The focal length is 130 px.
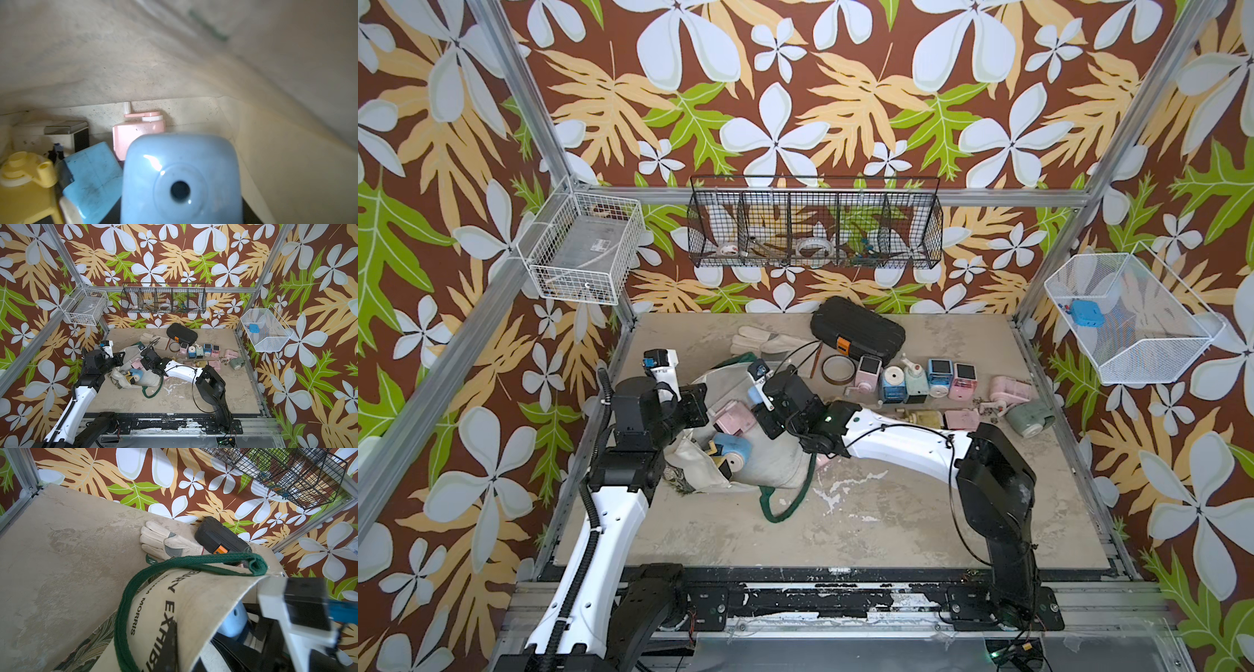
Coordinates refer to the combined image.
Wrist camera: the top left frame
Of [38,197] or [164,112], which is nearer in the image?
[38,197]

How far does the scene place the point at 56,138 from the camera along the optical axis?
174 millimetres

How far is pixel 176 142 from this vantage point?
0.179ft

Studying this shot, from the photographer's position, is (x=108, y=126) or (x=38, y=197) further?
(x=108, y=126)

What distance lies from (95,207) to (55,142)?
0.105 m

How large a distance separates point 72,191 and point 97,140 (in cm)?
8.6

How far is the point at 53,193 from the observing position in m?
0.134

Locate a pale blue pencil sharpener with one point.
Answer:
[181, 175]

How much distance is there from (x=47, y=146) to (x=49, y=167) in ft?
0.230

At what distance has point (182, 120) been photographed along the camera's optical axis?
0.229m

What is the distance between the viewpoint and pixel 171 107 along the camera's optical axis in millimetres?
225

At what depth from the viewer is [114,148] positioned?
0.181 metres

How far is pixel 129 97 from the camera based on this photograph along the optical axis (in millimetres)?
203

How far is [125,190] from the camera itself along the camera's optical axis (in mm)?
53

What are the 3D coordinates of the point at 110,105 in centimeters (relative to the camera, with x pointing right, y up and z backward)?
(-11.4, 1.1, -21.2)

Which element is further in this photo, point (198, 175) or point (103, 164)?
point (103, 164)

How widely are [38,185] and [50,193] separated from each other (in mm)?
16

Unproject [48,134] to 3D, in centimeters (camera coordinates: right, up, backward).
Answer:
(-18.0, -3.0, -17.3)
